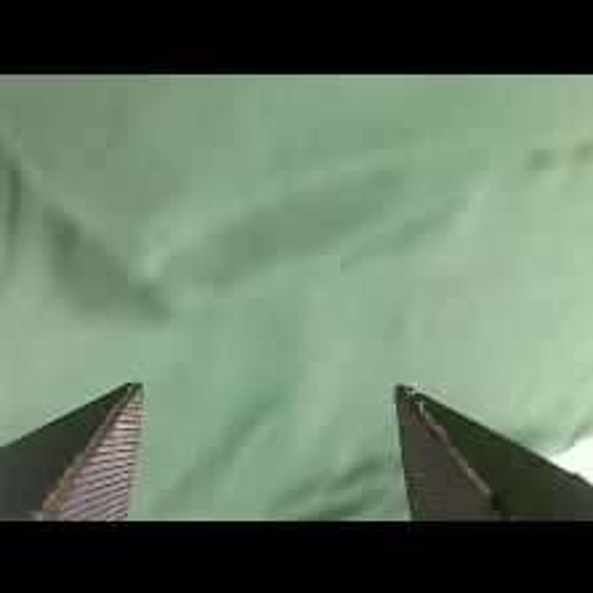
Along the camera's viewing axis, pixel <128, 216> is 0.204 m out.
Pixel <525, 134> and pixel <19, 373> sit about 0.215 m from each other.
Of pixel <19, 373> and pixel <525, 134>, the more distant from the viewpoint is pixel <525, 134>.
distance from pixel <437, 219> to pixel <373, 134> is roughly 0.055 m
